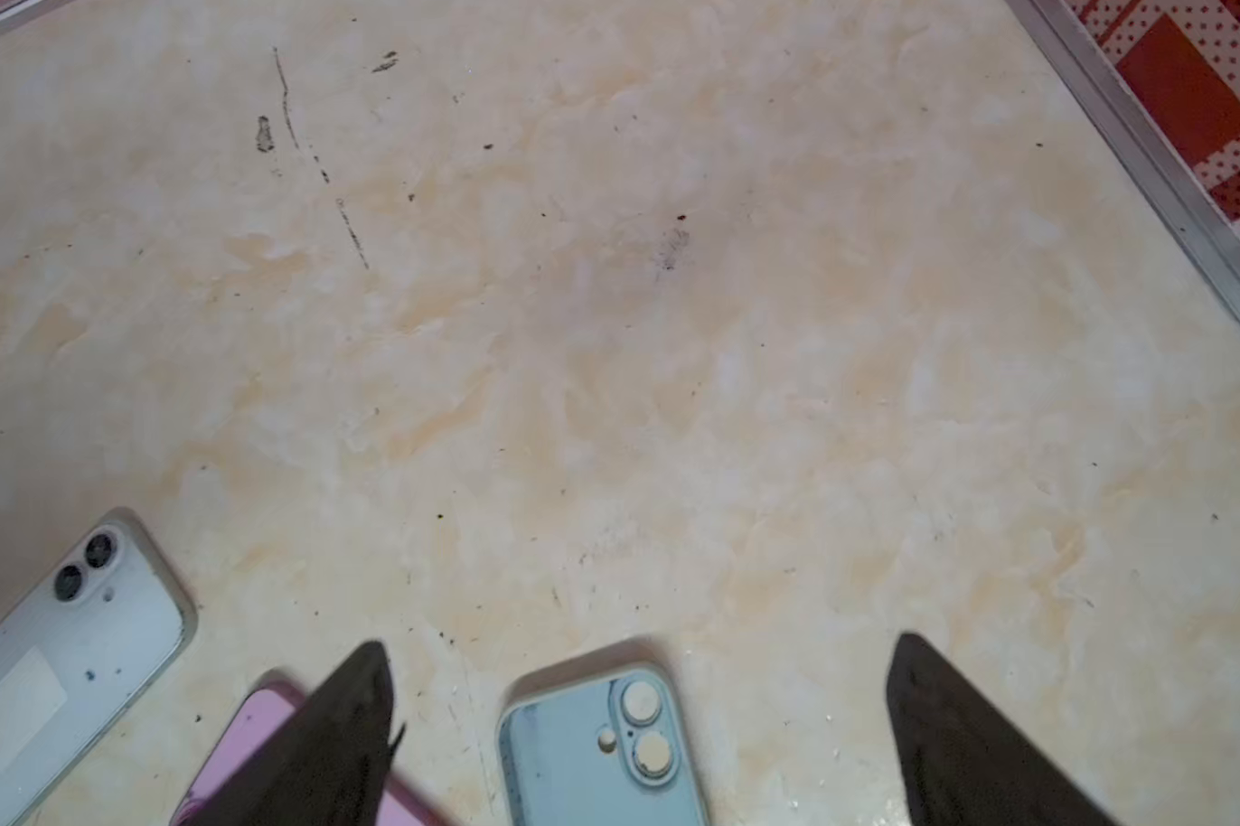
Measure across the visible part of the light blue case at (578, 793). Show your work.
Physical span ~ 7.5 cm
Edges: (507, 807), (694, 772)
Span in pixels = sqrt((694 - 507)**2 + (807 - 772)**2) = 190 px
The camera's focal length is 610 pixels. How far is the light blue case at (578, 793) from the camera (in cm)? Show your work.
Distance = focal length * physical span / span in pixels = 610 * 7.5 / 190 = 24.1 cm
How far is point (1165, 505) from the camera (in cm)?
24.2
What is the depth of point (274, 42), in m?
0.347
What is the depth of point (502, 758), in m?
0.241
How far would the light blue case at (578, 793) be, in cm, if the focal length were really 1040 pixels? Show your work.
Distance = focal length * physical span / span in pixels = 1040 * 7.5 / 190 = 41.1 cm
